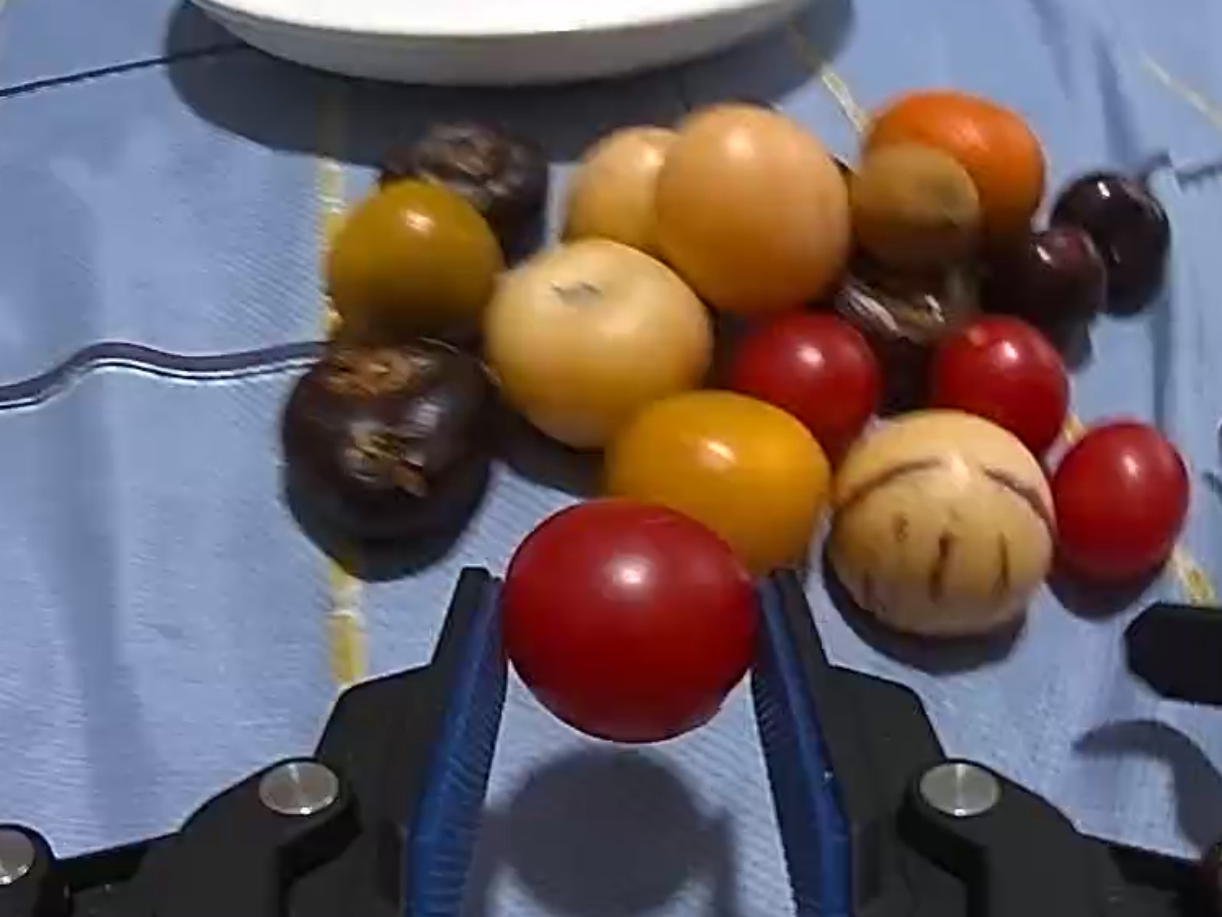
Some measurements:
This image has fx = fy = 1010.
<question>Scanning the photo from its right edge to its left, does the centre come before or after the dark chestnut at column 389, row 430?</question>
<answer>Before</answer>
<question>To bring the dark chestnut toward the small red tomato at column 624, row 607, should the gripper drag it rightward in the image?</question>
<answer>Yes</answer>
